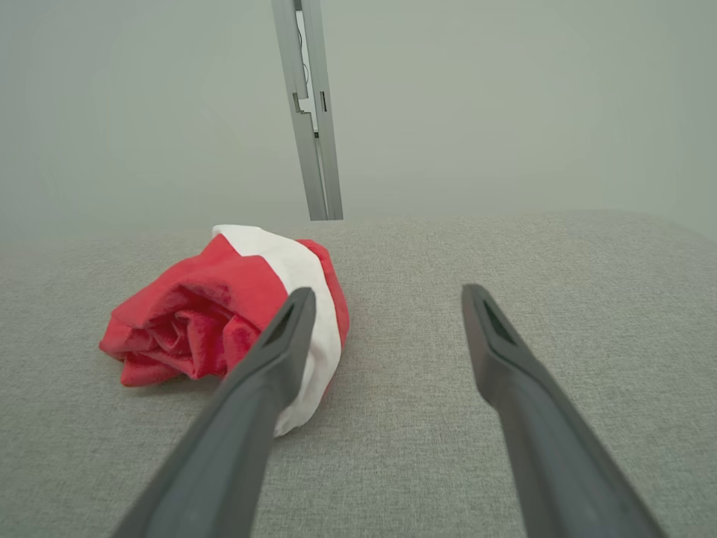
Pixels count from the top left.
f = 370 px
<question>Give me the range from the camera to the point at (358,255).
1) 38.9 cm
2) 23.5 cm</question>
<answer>1)</answer>
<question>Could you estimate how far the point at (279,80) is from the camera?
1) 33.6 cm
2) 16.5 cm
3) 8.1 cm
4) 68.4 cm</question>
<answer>4)</answer>
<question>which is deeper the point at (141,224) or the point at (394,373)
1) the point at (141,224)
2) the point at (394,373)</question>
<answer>1)</answer>
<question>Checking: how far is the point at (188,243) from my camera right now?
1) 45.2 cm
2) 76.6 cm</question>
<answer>1)</answer>
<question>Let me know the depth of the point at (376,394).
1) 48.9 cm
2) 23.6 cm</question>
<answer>2)</answer>
